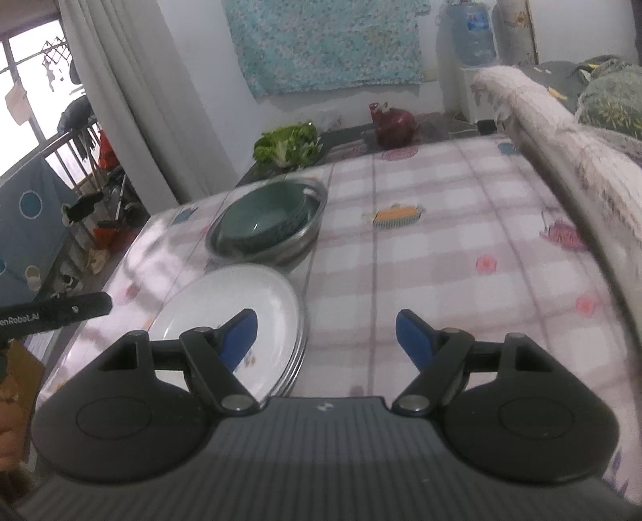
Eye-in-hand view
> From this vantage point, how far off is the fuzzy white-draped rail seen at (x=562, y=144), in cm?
Roughly 28.5 cm
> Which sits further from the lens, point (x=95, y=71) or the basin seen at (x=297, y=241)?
Point (x=95, y=71)
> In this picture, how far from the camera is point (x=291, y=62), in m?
Roughly 1.760 m
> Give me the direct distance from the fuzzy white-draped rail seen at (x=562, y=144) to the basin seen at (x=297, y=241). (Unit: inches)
Roughly 14.3 in
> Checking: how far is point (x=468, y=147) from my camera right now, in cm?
Roughly 43.4 cm
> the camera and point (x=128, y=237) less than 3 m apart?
Yes
